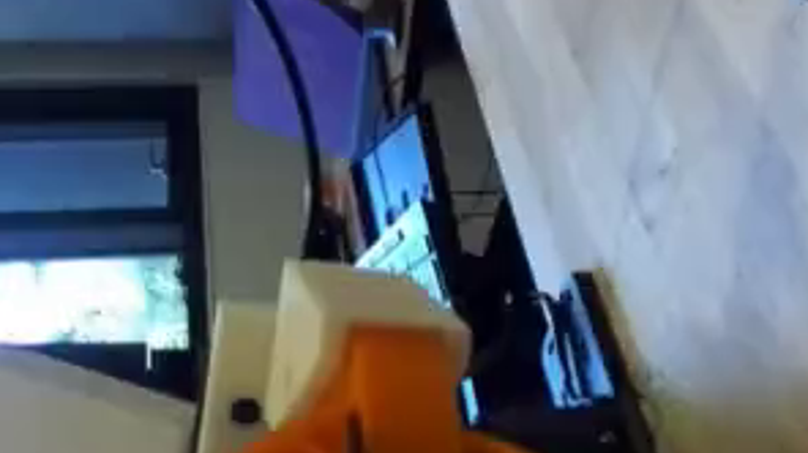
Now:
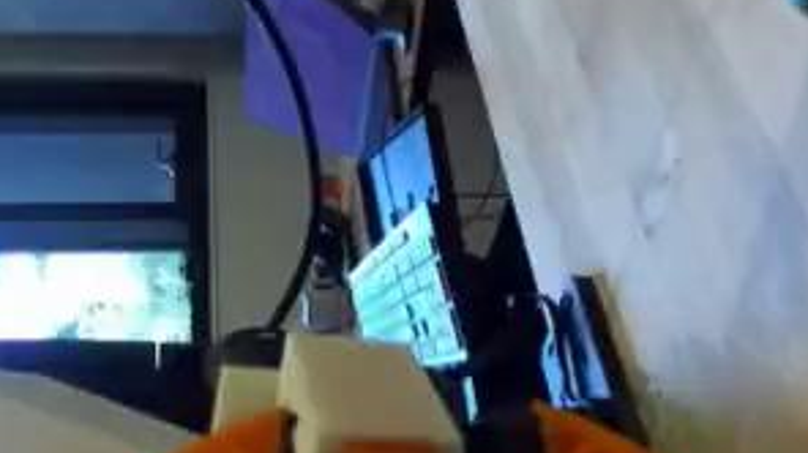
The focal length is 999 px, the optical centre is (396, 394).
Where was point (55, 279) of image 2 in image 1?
[52, 285]
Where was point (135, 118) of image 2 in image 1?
[127, 123]
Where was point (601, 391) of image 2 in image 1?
[603, 389]
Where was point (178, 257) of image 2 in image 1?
[174, 262]
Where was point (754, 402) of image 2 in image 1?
[760, 397]
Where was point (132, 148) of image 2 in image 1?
[124, 154]
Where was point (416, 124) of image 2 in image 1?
[408, 122]
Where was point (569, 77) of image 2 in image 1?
[562, 71]
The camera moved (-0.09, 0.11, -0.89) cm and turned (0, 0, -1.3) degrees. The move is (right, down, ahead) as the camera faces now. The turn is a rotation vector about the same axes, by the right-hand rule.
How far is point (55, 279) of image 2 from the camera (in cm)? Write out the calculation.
Match in image 1: (52, 285)
Lens distortion: small
With the camera's turn undone = (52, 285) rotated by (0, 0, 1.3) degrees = (55, 277)
Shift in y = 277 - 279 = -2 px, too small to triangulate
Depth ~ 309.6 cm
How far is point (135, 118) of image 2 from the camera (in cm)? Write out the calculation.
Match in image 1: (127, 123)
Lens distortion: small
With the camera's turn undone = (127, 123) rotated by (0, 0, 1.3) degrees = (133, 117)
Shift in x = 133 - 135 = -2 px, too small to triangulate
Depth ~ 323.7 cm
